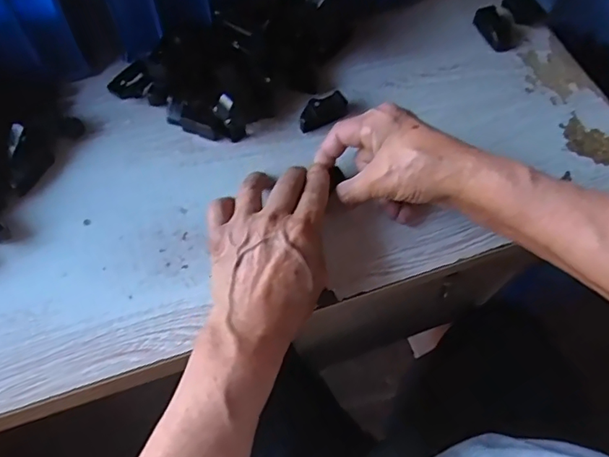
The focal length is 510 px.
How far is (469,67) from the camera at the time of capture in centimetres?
53.1

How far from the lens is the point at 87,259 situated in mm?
426

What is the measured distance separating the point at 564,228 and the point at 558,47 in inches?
11.28

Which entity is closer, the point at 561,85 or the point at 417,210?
the point at 417,210

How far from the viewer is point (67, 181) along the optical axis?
45.8 cm

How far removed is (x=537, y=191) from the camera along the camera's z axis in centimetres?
34.7

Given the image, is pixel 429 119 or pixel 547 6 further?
pixel 547 6

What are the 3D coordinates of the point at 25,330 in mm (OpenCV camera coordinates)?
(-218, 80, 396)

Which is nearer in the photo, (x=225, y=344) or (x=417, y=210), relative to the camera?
(x=225, y=344)

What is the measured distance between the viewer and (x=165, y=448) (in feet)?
1.024

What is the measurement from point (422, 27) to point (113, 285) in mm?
414

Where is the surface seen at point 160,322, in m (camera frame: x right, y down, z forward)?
(-0.114, 0.075, 0.403)

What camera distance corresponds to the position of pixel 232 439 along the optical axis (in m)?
0.320

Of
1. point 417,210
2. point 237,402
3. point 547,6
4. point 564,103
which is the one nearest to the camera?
point 237,402

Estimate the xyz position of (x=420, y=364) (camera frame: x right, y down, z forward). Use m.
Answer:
(0.224, 0.262, 0.995)

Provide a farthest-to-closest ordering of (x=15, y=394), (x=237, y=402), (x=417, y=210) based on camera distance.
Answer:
1. (x=417, y=210)
2. (x=15, y=394)
3. (x=237, y=402)

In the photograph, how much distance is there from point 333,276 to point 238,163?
14.1 cm

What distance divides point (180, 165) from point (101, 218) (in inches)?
3.31

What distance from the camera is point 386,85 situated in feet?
1.724

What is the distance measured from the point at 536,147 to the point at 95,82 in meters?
0.434

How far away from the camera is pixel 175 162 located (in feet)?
1.541

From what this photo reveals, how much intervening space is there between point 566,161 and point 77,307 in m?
0.452

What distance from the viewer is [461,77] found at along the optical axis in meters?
0.528
